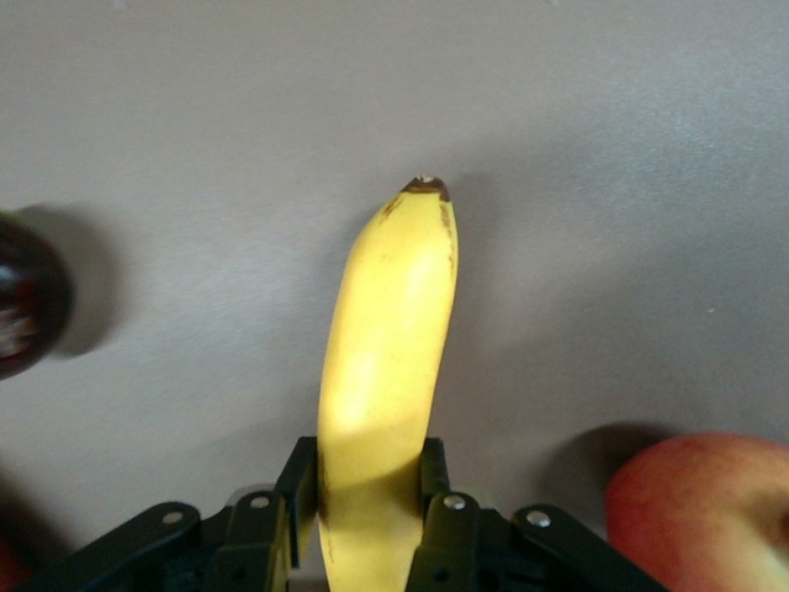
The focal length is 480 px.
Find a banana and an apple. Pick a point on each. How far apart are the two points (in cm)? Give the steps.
Banana: at (390, 323), depth ≈ 13.8 cm
Apple: at (697, 506), depth ≈ 13.7 cm
Offset across the image ≈ 10.4 cm
Depth offset = 13.8 - 13.7 = 0.1 cm
Distance = sqrt(offset across the image^2 + depth offset^2) = sqrt(10.4^2 + 0.1^2) = 10.4 cm
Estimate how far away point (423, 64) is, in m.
0.178
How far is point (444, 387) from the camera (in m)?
0.194
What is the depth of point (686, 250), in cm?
18.2
